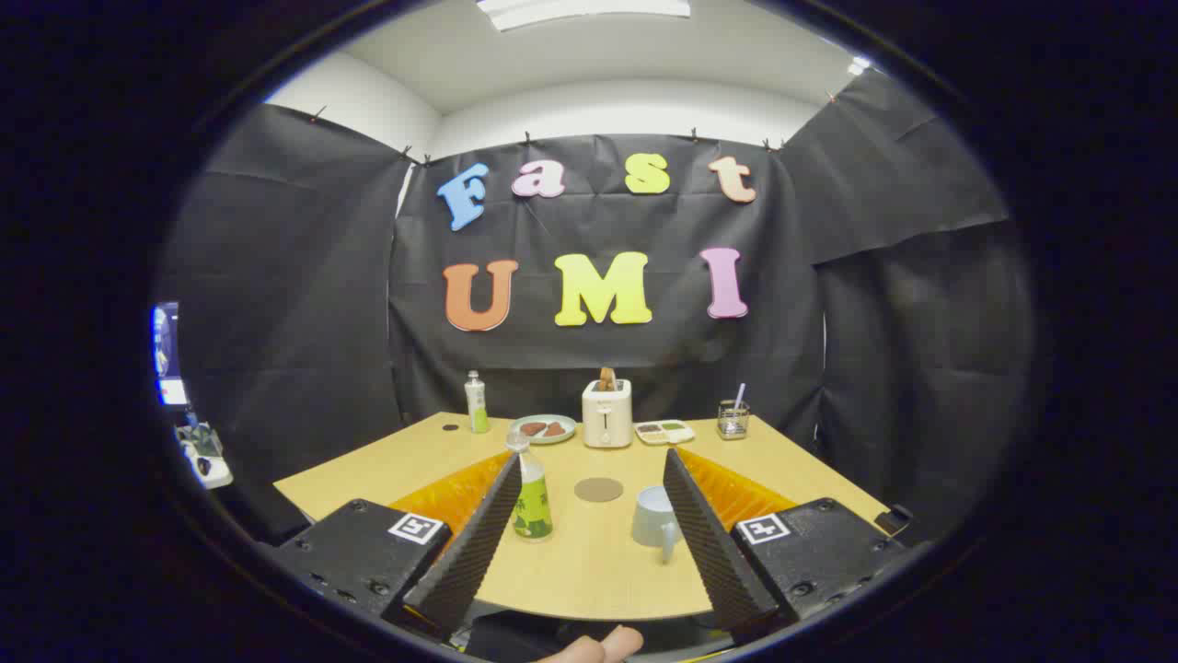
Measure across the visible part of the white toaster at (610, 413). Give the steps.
Physical size ≈ 12.4 cm
Opposite edges: (582, 414), (631, 413)
Size in the image = √((631 - 582)² + (414 - 413)²) = 49 px
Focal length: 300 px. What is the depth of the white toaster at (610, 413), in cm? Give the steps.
Distance = focal length × physical size / size in the image = 300 × 12.4 / 49 = 75.9 cm
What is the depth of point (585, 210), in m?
1.08
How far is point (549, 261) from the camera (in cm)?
108.4
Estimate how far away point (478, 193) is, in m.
1.09
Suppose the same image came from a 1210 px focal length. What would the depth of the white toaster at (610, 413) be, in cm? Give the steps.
Distance = focal length × physical size / size in the image = 1210 × 12.4 / 49 = 306.2 cm
